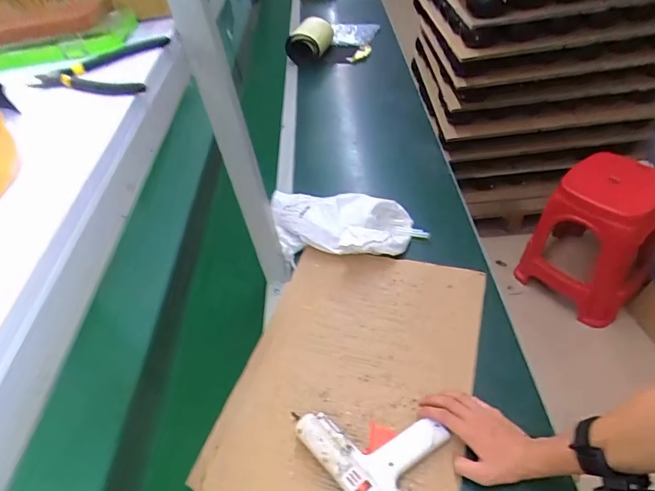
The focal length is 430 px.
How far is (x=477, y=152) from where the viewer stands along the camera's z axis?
162.7 cm

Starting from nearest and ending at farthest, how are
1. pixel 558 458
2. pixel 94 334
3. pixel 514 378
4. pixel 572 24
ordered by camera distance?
pixel 558 458
pixel 514 378
pixel 94 334
pixel 572 24

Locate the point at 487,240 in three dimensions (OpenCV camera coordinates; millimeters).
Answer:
(646, -20, 1756)

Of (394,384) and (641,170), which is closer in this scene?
(394,384)

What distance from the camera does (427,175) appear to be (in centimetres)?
119.6

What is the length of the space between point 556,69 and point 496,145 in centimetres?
32.2

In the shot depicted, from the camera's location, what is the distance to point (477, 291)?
2.695 feet

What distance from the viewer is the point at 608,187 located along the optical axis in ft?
4.334

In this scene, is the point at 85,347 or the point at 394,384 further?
the point at 85,347

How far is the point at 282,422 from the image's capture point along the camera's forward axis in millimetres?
670

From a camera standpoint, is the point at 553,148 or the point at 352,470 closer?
the point at 352,470

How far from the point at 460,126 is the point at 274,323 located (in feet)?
3.877

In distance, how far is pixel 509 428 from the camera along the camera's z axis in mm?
596

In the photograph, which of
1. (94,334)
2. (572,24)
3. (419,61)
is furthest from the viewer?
(419,61)

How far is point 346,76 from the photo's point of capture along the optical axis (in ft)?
5.334

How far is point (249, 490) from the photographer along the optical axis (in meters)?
0.606

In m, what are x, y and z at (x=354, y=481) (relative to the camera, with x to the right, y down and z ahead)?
(0.036, 0.311, 0.576)

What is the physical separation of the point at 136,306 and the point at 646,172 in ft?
4.954

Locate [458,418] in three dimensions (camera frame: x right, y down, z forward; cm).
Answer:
(18.4, 24.2, 61.2)

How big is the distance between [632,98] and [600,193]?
1.566 feet

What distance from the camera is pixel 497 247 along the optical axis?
5.839ft

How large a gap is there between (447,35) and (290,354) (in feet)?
4.426

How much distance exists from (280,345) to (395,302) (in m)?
0.224
